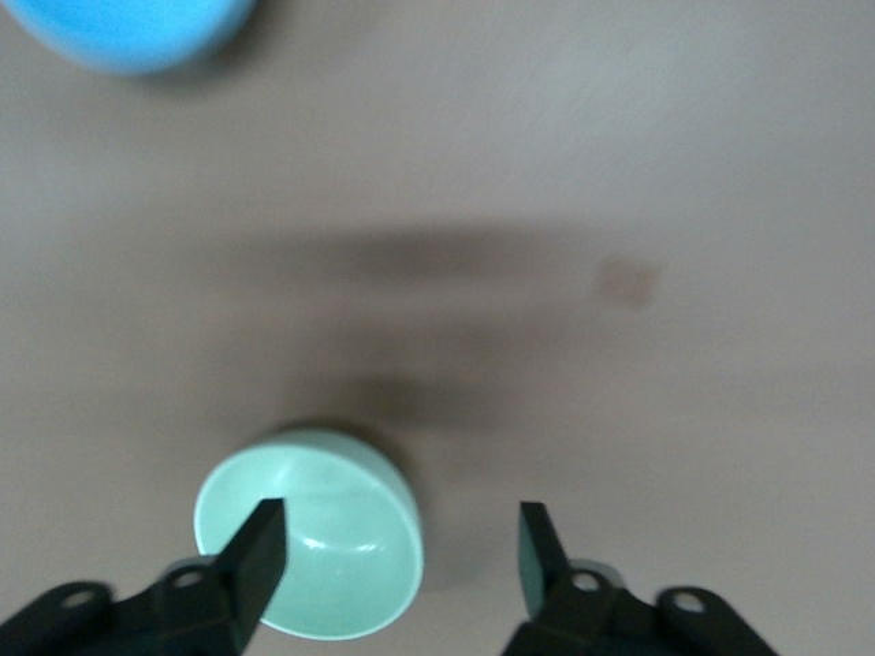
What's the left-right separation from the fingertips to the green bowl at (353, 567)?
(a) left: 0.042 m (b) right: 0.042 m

a

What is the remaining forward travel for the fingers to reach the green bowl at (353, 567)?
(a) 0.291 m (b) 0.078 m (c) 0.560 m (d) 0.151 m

d

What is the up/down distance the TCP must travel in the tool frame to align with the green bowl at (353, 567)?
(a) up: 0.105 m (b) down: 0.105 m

b

